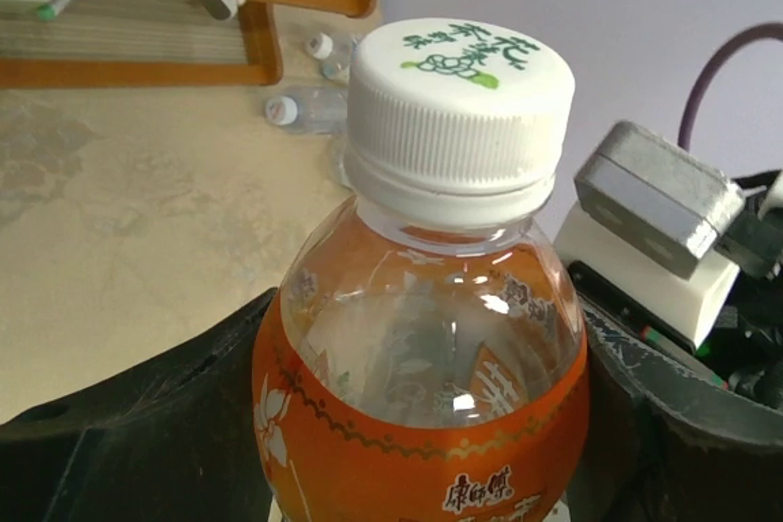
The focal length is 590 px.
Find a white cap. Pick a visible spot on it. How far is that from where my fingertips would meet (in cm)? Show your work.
Where the fingertips would meet: at (424, 296), depth ≈ 14.8 cm
White cap: at (463, 93), depth ≈ 8.2 cm
Ahead = object depth - fingertip depth = 8.2 - 14.8 = -6.6 cm
Right of the fingertips ≈ 0.9 cm
Down from the fingertips ≈ -3.9 cm
Distance = √(ahead² + right² + down²) = √((-6.6)² + 0.9² + (-3.9)²) = 7.7 cm
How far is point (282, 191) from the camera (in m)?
0.68
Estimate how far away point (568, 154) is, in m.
0.84
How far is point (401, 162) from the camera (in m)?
0.09
